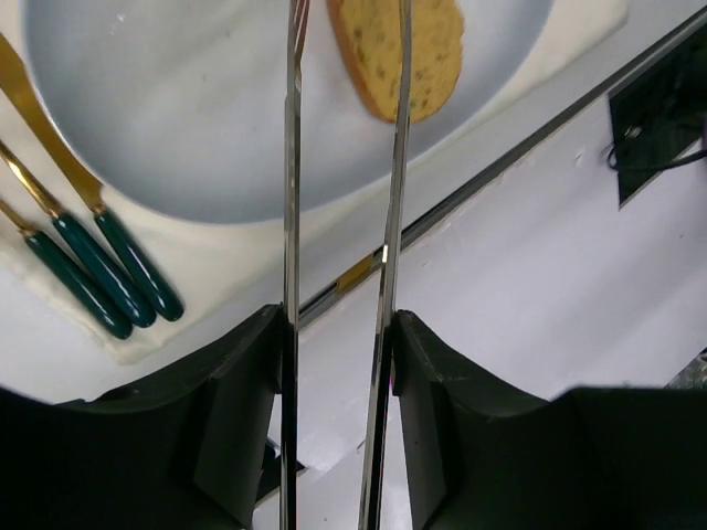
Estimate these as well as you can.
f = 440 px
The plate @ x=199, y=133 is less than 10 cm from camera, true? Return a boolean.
false
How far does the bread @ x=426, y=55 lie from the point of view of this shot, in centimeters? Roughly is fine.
26 cm
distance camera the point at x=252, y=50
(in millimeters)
247 mm
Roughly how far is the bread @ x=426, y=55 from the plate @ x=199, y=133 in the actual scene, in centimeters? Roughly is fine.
14 cm
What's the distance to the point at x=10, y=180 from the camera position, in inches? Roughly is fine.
9 in
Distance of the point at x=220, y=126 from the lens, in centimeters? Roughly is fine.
25 cm
